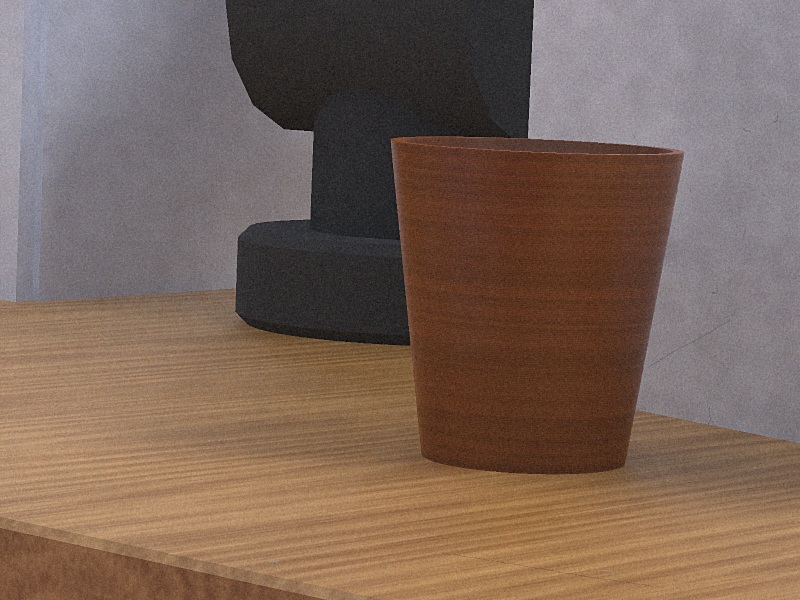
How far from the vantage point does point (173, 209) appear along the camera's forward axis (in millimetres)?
1249

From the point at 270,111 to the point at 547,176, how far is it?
37.3cm

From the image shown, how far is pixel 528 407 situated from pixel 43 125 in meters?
0.427

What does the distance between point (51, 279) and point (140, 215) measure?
2.07 inches

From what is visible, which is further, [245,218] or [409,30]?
[245,218]

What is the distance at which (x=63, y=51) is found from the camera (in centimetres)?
119.4

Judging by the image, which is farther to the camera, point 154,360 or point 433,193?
point 154,360

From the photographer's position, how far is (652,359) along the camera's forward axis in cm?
94.3

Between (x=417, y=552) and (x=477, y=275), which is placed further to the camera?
(x=477, y=275)

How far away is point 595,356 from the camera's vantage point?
81.0 cm

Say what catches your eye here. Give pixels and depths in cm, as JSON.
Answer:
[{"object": "cup", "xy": [530, 294], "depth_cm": 80.2}]

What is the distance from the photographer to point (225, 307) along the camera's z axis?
120.3 cm

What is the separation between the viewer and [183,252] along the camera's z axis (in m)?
1.255

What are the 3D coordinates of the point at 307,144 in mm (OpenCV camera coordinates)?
(-38, -64, 1307)

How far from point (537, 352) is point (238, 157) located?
48.5 cm

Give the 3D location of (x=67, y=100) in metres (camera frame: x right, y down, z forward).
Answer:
(-0.126, -0.076, 1.198)

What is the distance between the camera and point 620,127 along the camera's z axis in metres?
0.953

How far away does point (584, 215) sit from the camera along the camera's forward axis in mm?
799
